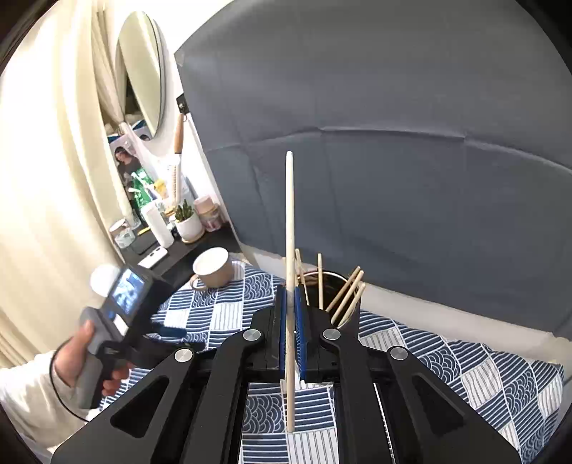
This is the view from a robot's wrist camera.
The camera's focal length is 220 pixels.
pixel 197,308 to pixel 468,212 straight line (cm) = 58
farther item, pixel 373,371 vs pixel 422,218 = pixel 422,218
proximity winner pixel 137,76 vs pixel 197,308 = pixel 197,308
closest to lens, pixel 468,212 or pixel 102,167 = pixel 468,212
